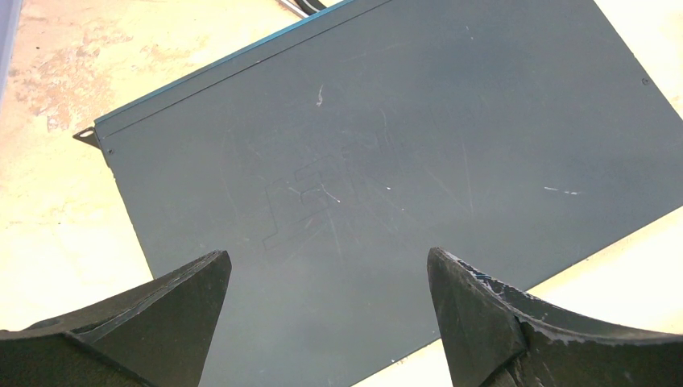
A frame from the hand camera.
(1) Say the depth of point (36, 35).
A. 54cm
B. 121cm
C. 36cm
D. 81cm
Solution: C
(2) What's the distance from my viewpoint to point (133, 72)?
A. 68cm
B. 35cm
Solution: B
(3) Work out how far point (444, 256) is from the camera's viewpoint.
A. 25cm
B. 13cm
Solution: B
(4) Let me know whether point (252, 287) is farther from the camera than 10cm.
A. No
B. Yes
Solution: B
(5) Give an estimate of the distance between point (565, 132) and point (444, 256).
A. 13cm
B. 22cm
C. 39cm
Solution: B
